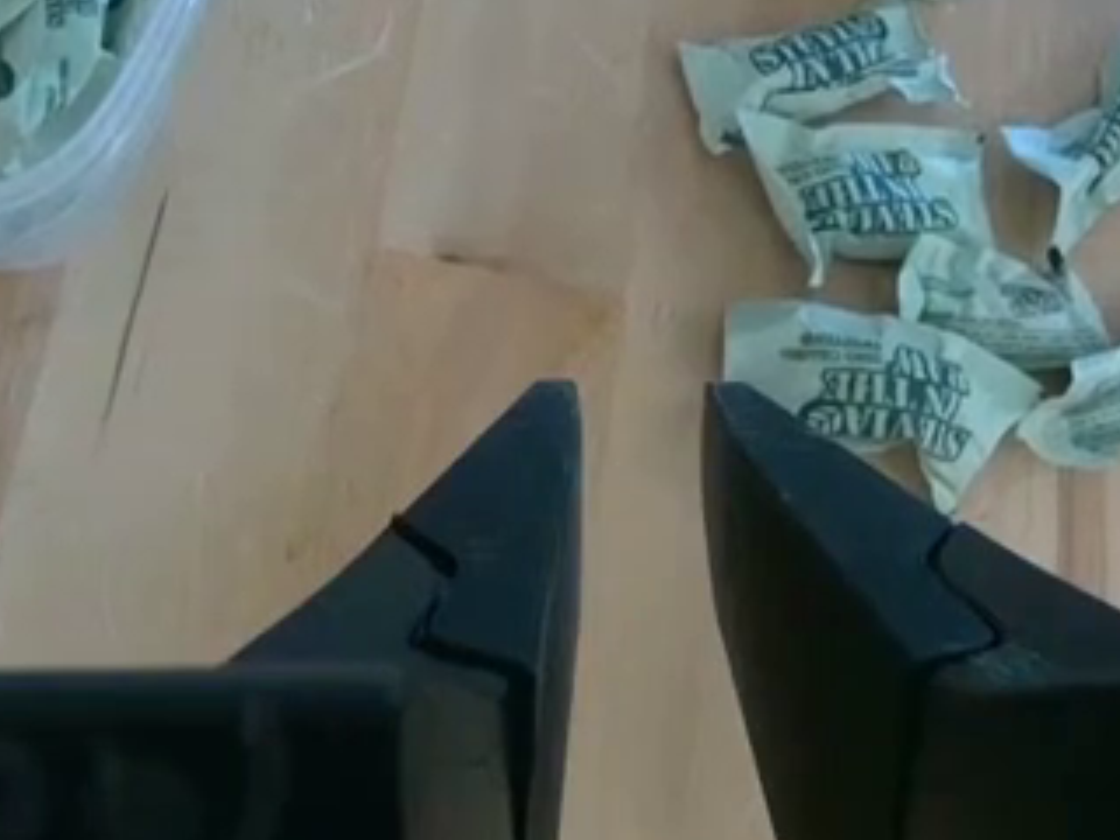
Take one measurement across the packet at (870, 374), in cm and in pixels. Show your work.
Physical span ≈ 4.9 cm
Opposite edges: (750, 301), (996, 450)
Apparent span = √((996 - 750)² + (450 - 301)²) = 288 px
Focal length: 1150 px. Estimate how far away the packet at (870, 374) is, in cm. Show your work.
Distance from the camera = focal length · physical span / apparent span = 1150 · 4.9 / 288 = 19.6 cm
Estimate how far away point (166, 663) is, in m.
0.169
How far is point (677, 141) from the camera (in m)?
0.209
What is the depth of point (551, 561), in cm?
7.2
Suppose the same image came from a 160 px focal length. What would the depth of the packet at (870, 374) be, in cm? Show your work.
Distance from the camera = focal length · physical span / apparent span = 160 · 4.9 / 288 = 2.7 cm
